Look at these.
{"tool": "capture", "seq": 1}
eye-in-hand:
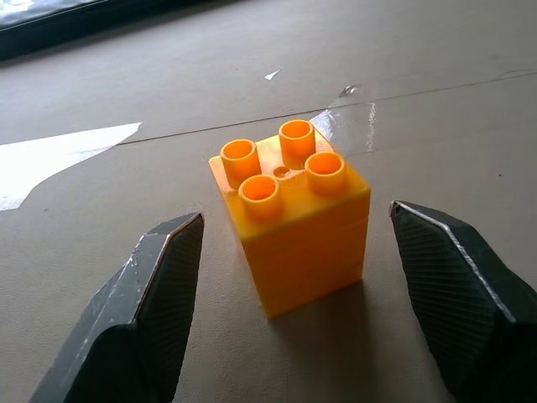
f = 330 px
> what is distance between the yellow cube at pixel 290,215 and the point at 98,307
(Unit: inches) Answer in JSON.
{"estimate_in": 1.7}
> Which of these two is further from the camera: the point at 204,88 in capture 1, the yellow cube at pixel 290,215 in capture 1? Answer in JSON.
{"estimate": "point at 204,88 in capture 1"}
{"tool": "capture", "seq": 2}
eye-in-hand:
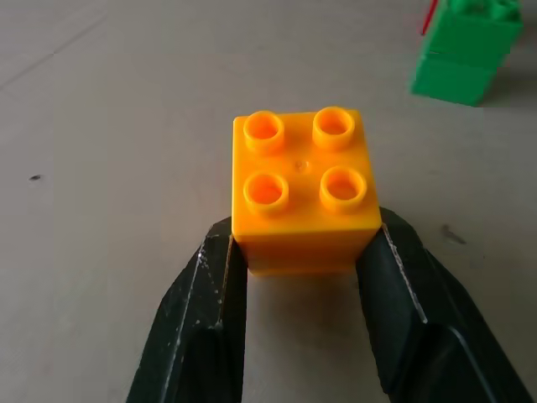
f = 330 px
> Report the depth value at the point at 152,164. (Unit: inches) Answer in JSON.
{"estimate_in": 5.4}
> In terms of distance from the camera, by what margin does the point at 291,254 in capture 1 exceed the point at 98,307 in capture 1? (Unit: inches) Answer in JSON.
{"estimate_in": 1.1}
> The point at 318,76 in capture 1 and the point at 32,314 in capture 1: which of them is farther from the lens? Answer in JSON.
{"estimate": "point at 318,76 in capture 1"}
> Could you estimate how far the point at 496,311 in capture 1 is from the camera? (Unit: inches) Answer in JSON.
{"estimate_in": 2.3}
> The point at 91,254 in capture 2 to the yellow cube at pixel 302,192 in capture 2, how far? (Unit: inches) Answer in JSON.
{"estimate_in": 3.2}
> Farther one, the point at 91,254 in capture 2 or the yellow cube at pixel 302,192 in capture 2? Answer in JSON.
{"estimate": "point at 91,254 in capture 2"}
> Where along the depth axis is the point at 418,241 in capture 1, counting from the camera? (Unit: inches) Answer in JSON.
{"estimate_in": 3.4}
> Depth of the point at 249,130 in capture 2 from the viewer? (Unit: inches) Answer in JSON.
{"estimate_in": 3.2}
